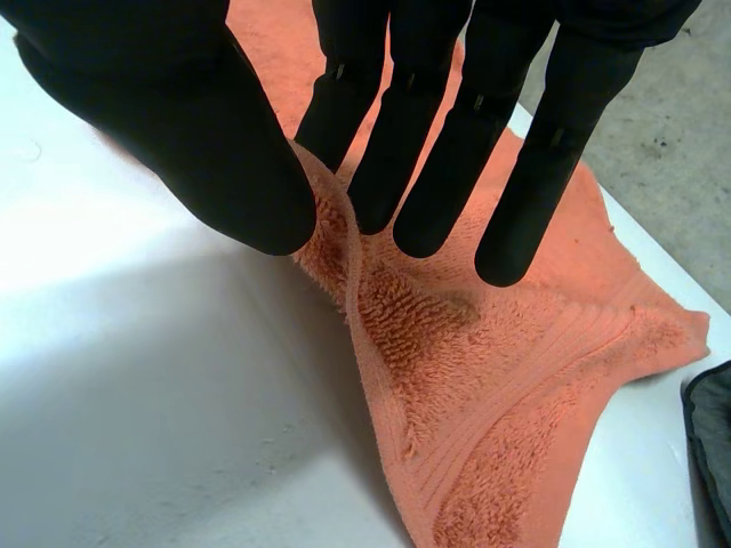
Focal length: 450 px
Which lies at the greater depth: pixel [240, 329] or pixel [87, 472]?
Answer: I think pixel [240, 329].
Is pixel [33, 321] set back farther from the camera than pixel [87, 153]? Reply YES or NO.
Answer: NO
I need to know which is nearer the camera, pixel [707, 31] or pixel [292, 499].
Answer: Pixel [292, 499] sits closer.
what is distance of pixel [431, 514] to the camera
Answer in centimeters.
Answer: The camera is 13 centimeters from pixel [431, 514].
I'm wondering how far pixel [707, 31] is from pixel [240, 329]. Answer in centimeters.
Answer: It comes to 59 centimeters.
